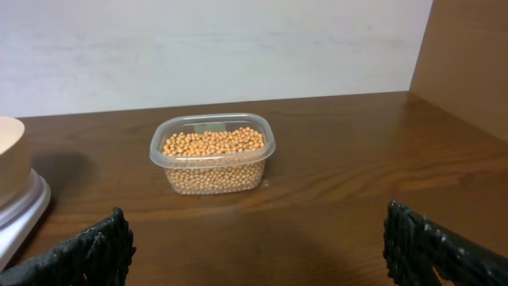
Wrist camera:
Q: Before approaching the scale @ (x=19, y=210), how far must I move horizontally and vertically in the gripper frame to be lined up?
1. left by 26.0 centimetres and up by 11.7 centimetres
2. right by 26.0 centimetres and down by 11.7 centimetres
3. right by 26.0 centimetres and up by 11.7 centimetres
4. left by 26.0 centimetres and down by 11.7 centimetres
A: 4
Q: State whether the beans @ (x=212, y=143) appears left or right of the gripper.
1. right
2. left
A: 2
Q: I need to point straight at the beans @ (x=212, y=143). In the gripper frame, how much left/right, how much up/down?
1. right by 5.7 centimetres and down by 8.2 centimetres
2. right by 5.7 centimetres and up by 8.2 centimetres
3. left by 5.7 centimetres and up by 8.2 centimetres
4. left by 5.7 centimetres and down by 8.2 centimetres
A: 4
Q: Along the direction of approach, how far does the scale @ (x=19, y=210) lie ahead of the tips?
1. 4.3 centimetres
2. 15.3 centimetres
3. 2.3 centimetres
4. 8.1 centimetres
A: 2
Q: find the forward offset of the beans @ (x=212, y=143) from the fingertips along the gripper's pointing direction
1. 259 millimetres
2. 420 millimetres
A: 1
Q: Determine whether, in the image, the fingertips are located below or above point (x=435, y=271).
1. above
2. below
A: 1
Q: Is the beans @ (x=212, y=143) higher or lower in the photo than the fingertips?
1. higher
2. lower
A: 1
